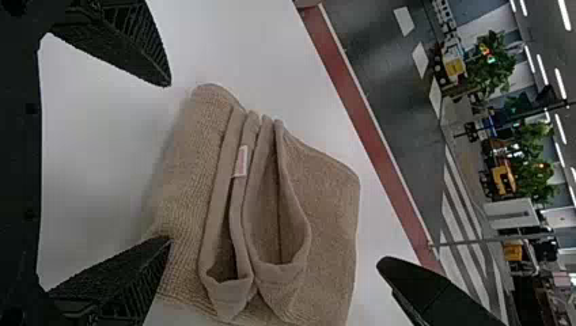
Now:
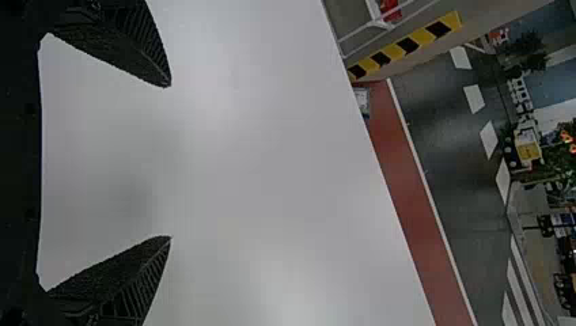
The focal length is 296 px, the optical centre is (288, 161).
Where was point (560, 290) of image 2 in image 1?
[484, 183]
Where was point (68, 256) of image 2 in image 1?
out of view
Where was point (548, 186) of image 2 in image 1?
[471, 98]
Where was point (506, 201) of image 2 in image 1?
[439, 116]
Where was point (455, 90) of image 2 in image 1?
[387, 13]
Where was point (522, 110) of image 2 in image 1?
[447, 29]
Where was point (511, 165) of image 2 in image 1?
[441, 82]
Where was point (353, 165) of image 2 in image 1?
[290, 41]
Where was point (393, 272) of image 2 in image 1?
[341, 141]
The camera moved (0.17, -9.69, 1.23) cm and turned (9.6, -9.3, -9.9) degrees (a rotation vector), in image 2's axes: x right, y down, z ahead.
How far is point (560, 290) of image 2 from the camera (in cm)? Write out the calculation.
Same point in image 1: (484, 183)
Lens distortion: small
With the camera's turn undone = (484, 183) rotated by (-9.6, 9.3, 9.9) degrees = (559, 285)
Parallax in y = 285 - 290 = -5 px, too small to triangulate
Depth by eye ≈ 686.3 cm
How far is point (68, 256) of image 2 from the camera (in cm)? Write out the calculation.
Same point in image 1: out of view, so can't triangulate
Depth by eye ≈ 17.5 cm
